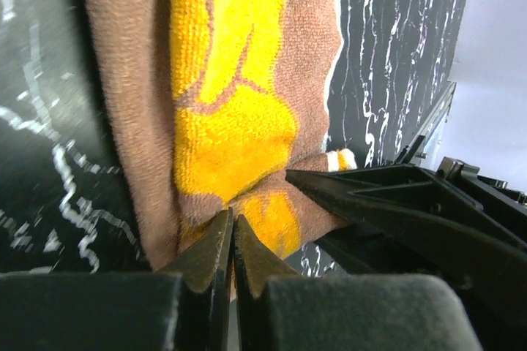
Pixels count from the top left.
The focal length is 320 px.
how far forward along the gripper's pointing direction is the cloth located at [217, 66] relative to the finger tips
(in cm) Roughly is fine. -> 3cm.
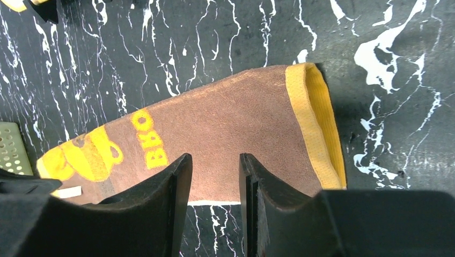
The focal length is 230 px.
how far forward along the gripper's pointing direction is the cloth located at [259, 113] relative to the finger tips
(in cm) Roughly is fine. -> 6cm.
